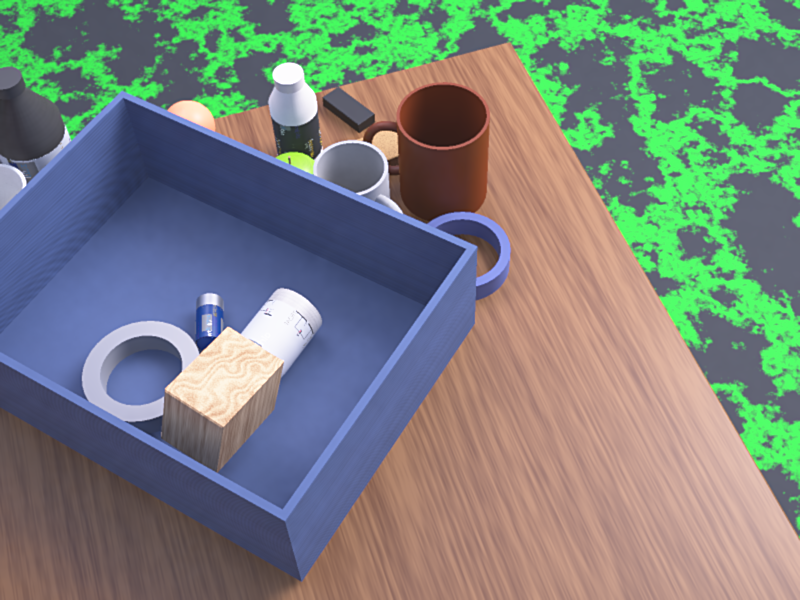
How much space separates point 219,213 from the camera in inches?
46.63

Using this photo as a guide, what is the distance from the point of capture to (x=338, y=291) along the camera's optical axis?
1.121 m

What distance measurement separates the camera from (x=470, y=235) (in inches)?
45.66

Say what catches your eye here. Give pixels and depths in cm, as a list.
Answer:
- block (348, 109): 125.0 cm

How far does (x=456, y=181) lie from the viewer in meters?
1.120

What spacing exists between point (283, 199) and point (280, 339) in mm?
151

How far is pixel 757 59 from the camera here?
88.08 inches

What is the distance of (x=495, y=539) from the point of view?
0.967 m

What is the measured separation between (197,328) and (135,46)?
1405mm

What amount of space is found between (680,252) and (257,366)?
47.02 inches

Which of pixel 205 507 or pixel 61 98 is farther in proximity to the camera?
pixel 61 98

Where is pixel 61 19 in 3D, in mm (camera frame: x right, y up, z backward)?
(-707, 586, -2379)

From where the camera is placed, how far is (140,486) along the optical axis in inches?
39.43

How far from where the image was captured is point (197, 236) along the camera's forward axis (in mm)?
1168

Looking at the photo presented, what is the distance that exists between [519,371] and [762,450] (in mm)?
826

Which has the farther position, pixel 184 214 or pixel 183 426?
pixel 184 214

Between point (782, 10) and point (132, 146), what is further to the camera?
point (782, 10)

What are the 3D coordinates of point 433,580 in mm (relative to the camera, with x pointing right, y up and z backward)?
(28, -233, -948)
